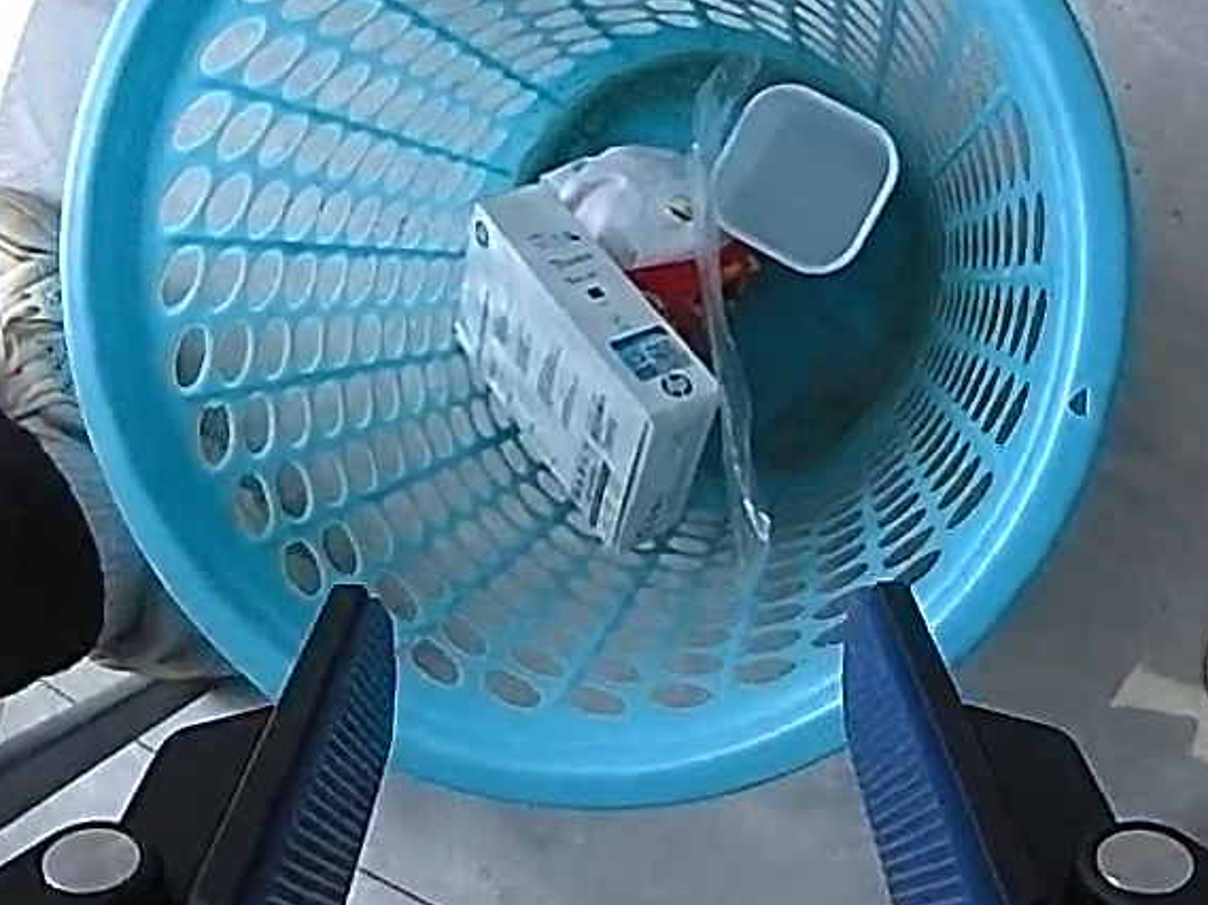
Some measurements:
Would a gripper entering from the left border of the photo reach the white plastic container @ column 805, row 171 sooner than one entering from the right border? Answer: no
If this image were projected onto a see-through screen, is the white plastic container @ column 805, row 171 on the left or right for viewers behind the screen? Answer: left
